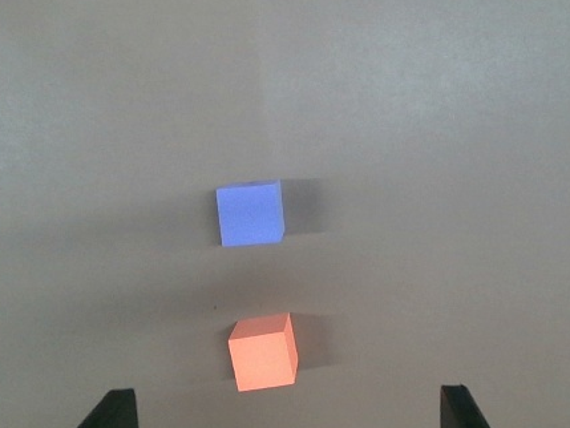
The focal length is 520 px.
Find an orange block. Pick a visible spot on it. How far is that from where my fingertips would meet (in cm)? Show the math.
Where the fingertips would meet: at (289, 395), depth ≈ 16.4 cm
Orange block: at (262, 346), depth ≈ 54.5 cm
Forward = object depth − fingertip depth = 54.5 − 16.4 = 38.1 cm
Right of the fingertips ≈ -5.4 cm
Down from the fingertips ≈ 8.7 cm
Distance = √(forward² + right² + down²) = √(38.1² + (-5.4)² + 8.7²) = 39.5 cm
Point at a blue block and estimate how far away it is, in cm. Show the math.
Position in the image: (250, 209)
Opposite edges: (219, 216), (281, 211)
Apparent size = √((281 − 219)² + (216 − 211)²) = 62 px
Real size ≈ 6.4 cm
Distance = focal length × real size / apparent size = 520 × 6.4 / 62 = 53.7 cm
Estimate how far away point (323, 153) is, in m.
0.570
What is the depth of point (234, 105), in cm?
56.4
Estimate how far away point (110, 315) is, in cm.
60.6
